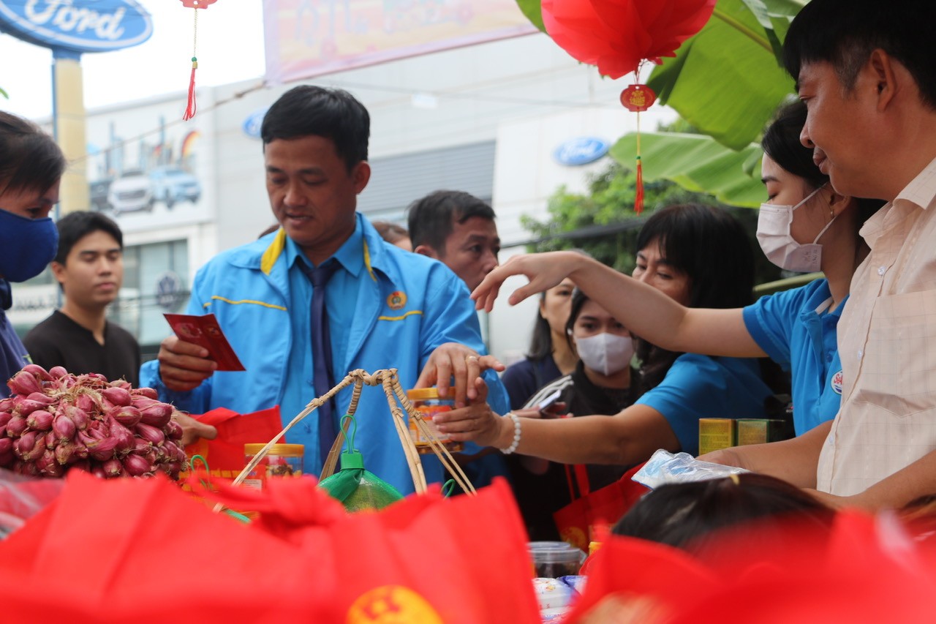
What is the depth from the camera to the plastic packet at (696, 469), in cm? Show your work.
Edge pixels: (640, 484), (740, 468)
Real size across the view ≈ 18.3 cm
Size in the image = √((740 - 640)² + (484 - 468)²) = 101 px
Focal length ≈ 950 px
Depth = focal length · real size / size in the image = 950 · 18.3 / 101 = 172.1 cm
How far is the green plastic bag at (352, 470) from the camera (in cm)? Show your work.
Edge pixels: (345, 414), (398, 500)
Real size across the view ≈ 17.8 cm
Size in the image = √((398 - 345)² + (500 - 414)²) = 101 px
Depth = focal length · real size / size in the image = 950 · 17.8 / 101 = 167.4 cm
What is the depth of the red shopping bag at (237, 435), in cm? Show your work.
Edge pixels: (193, 417), (281, 417)
Real size across the view ≈ 20.5 cm
Size in the image = 281 - 193 = 88 px
Depth = focal length · real size / size in the image = 950 · 20.5 / 88 = 221.3 cm
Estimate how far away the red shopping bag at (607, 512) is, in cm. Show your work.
Edge pixels: (561, 539), (642, 464)
Real size across the view ≈ 31.8 cm
Size in the image = √((642 - 561)² + (539 - 464)²) = 110 px
Depth = focal length · real size / size in the image = 950 · 31.8 / 110 = 274.6 cm
